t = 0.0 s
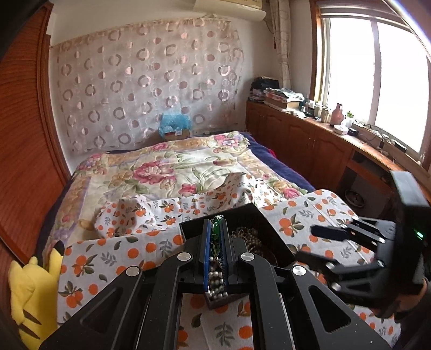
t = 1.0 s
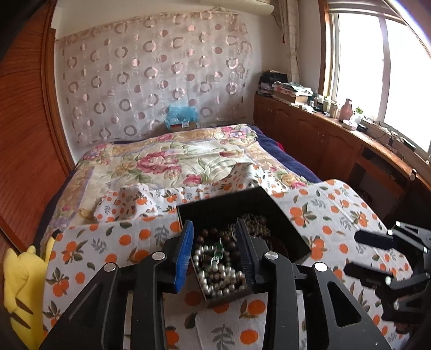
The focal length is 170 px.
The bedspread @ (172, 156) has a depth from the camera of 1.012 meters.
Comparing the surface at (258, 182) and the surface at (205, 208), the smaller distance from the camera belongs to the surface at (205, 208).
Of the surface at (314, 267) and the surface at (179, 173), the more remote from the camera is the surface at (179, 173).
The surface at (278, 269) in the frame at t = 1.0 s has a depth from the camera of 0.063 meters.
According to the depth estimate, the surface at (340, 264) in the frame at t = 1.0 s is 0.180 meters from the camera.
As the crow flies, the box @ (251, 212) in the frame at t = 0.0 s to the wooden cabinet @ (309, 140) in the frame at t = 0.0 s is 1.353 meters.
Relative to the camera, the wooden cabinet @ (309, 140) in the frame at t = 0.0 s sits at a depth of 1.283 meters.
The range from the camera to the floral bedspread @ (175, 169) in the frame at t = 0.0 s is 0.995 meters.
